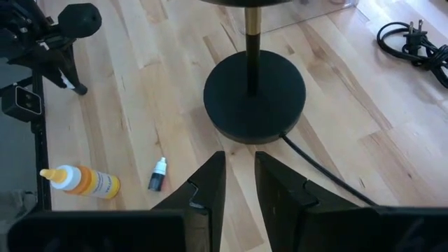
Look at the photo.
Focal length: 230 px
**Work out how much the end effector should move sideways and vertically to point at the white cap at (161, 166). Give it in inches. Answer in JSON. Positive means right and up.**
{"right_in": -3.9, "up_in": -4.6}

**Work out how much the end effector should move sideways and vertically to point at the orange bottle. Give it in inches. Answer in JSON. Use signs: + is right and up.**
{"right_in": -7.0, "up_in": -3.7}

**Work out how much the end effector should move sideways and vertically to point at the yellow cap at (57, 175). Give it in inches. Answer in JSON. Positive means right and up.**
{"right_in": -7.5, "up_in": -3.2}

